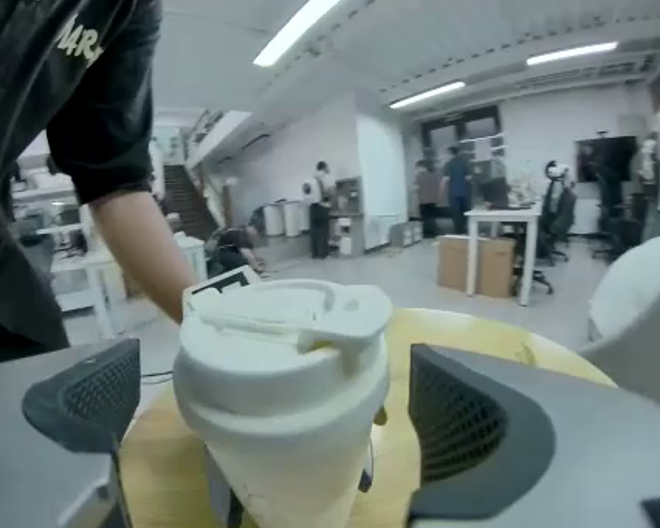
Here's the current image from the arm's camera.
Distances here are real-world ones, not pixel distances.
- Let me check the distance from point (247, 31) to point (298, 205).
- 11.2ft.
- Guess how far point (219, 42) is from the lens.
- 5.6ft.
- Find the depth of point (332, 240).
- 13.7ft.
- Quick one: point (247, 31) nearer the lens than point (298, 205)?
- Yes.
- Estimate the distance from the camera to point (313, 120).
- 13.6ft.
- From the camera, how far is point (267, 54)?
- 5.6ft.
